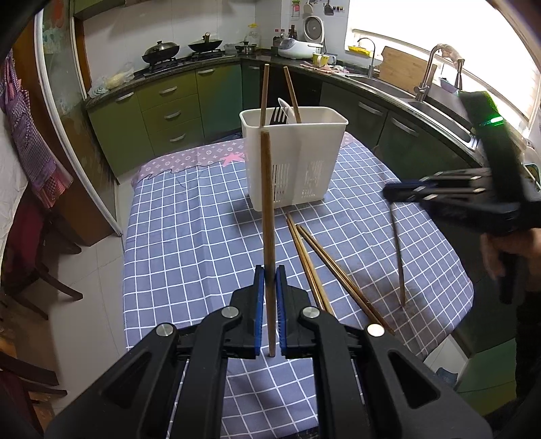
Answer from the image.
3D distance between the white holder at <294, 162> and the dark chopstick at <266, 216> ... 181 mm
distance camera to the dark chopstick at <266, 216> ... 125 mm
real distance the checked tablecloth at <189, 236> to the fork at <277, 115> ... 232 mm
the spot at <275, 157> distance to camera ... 269 mm
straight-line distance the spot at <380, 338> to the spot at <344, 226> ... 294 mm
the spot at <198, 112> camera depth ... 1490 mm
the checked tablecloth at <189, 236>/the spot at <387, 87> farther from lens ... the spot at <387, 87>
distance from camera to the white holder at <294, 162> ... 284 mm
